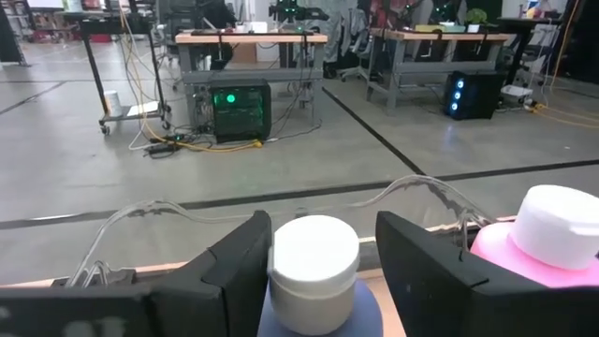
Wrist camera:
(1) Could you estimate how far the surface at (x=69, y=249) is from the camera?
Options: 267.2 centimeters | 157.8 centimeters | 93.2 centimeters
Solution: 157.8 centimeters
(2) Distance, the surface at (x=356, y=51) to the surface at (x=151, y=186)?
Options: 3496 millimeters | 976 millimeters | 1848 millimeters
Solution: 3496 millimeters
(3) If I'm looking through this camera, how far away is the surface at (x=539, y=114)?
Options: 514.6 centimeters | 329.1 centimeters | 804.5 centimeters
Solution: 329.1 centimeters
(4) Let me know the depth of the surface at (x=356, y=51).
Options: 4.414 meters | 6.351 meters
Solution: 4.414 meters
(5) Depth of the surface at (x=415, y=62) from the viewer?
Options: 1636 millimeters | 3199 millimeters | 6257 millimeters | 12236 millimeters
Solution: 3199 millimeters
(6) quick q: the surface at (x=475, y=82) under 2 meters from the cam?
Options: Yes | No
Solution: No
